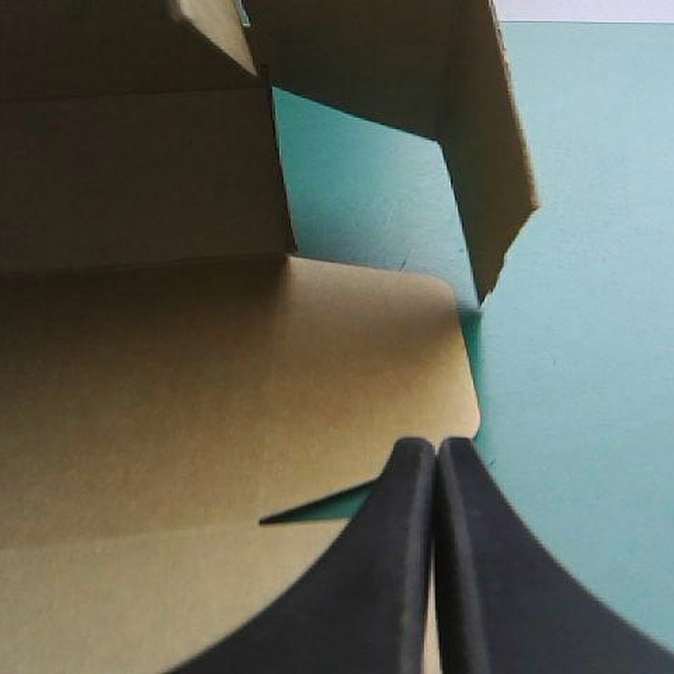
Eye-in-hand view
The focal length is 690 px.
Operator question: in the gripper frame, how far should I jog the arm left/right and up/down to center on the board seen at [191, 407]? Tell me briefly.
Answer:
Move the gripper 11cm to the left and 9cm down.
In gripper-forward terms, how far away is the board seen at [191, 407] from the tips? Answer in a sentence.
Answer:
The along-axis distance from the fingertips to the board seen at [191, 407] works out to 18cm.
